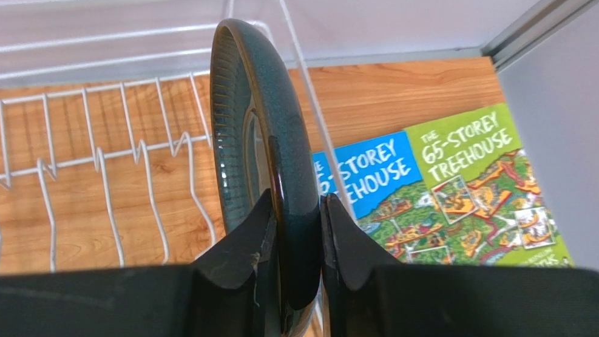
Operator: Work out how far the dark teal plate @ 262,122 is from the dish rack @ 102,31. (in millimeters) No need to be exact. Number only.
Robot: 260
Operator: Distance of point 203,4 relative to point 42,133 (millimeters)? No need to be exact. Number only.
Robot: 175
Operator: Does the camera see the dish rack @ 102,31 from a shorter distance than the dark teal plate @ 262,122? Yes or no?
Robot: No
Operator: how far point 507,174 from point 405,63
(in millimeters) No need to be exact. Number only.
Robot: 163
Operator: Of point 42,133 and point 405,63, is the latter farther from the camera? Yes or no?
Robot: Yes
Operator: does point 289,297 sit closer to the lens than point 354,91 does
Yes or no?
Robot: Yes
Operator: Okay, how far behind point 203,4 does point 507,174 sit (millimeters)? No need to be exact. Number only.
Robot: 101
